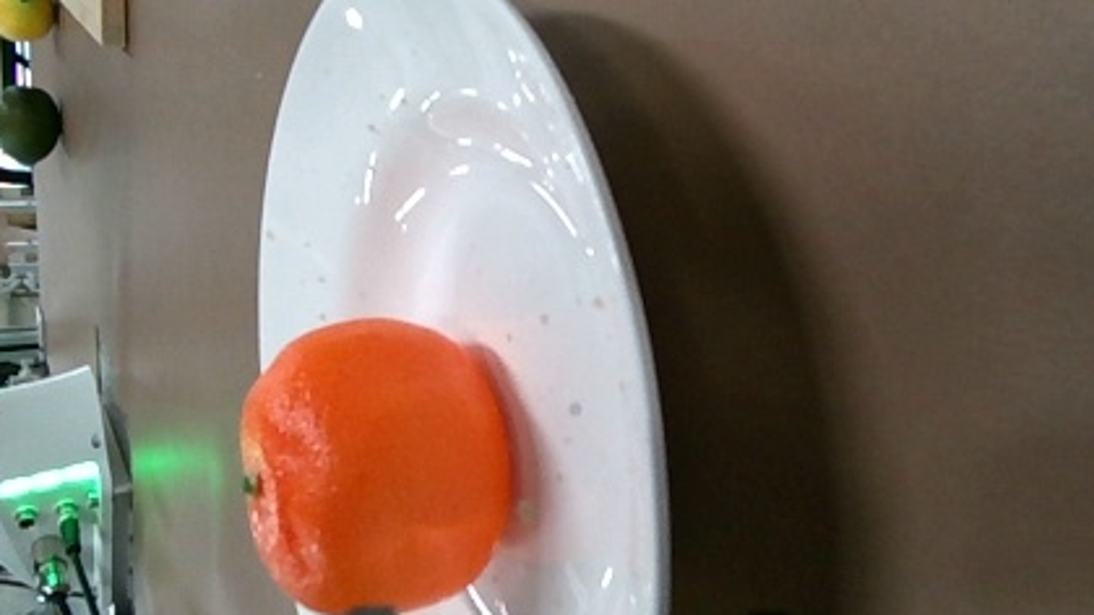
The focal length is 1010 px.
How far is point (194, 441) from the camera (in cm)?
61.5
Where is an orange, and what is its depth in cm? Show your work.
Position in the image: (376, 449)
Opposite edges: (357, 322), (398, 608)
Size in pixels = sqrt((398 - 357)^2 + (608 - 322)^2) = 289 px
Real size: about 6.9 cm
Depth = focal length * real size / size in pixels = 1010 * 6.9 / 289 = 24.1 cm
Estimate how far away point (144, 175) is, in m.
0.700
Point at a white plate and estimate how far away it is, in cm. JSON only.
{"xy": [438, 199], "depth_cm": 27.9}
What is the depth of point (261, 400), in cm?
24.2
